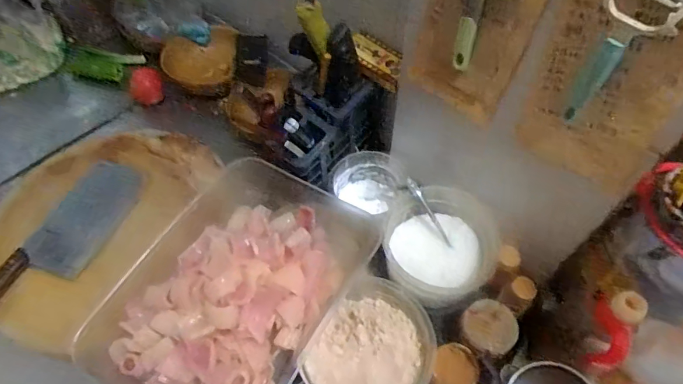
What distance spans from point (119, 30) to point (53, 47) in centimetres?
23.1

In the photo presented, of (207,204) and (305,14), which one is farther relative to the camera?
(207,204)

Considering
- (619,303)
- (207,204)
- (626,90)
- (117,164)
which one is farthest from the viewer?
(117,164)

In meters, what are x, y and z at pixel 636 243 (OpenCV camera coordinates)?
(0.374, 0.065, 0.564)

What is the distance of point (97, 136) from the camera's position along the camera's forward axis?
886 mm

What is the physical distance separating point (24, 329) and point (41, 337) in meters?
0.031

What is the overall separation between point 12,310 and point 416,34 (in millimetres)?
710

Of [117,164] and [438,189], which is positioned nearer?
[438,189]

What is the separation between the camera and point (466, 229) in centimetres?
74.6

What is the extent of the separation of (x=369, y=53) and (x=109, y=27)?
2.322ft

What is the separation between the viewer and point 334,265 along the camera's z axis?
638 mm

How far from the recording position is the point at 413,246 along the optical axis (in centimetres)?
75.9

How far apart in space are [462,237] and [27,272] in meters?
0.683

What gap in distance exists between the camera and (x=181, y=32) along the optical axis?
3.321 feet

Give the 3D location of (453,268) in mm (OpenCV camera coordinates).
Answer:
(187, 126, 745)

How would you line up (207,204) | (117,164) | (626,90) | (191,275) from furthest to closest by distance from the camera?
(117,164) → (207,204) → (191,275) → (626,90)

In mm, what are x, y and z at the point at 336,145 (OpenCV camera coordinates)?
(-8, -80, 757)

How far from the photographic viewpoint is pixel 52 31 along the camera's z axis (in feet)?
3.548

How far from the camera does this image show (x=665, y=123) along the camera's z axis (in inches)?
16.67

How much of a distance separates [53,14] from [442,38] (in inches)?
38.69

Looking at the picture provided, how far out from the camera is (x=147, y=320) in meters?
0.581

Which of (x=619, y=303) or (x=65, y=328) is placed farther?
(x=65, y=328)

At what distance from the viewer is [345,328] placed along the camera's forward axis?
2.120 ft
